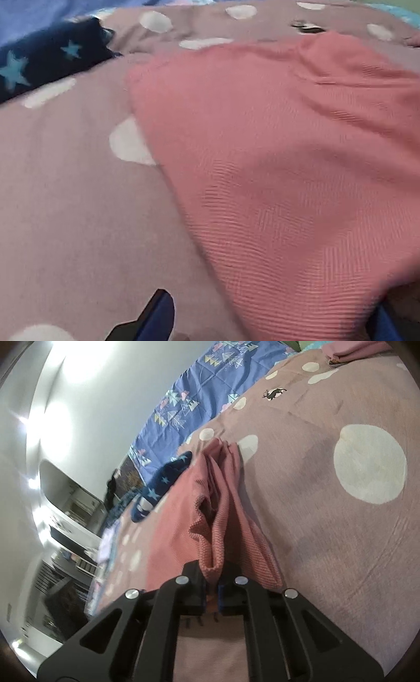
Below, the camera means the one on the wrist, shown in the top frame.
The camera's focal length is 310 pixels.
Query: If I'm looking through this camera, how far away is the pink garment at <304, 182>? Use centimetres. Answer in a sentence.
Result: The z-distance from the camera to the pink garment at <304, 182> is 14 centimetres.
Query: Let me know the depth of the bedspread at <21, 197>. Use centimetres. Answer in a sentence.
Result: From where the picture was taken, the bedspread at <21, 197> is about 20 centimetres away.
Query: Please tell me the depth of pixel <223, 158> as seen from the camera. Use centimetres. Answer in a sentence.
Result: The distance between the lens and pixel <223, 158> is 16 centimetres.
Query: How far is the pink garment at <304, 182> from the bedspread at <21, 197>? Use centimetres. Answer in a sentence.
Result: The Euclidean distance from the pink garment at <304, 182> to the bedspread at <21, 197> measures 20 centimetres.
Query: Tell me how far into the scene pixel <378, 270> sits, measured from the camera. Use centimetres. Answer in a sentence.
Result: The z-distance from the camera to pixel <378, 270> is 9 centimetres.
Query: 30 centimetres — is pixel <34, 277> closer than that to the camera?
Result: yes
Query: Taking depth into account, what's the distance between pixel <96, 312> and pixel <317, 146>? Use centimetres. Answer in a sentence.
Result: The segment joining pixel <96, 312> and pixel <317, 146> has a length of 14 centimetres.
Query: Say the depth of pixel <188, 252>. Use centimetres. Answer in a sentence.
Result: The image puts pixel <188, 252> at a depth of 16 centimetres.
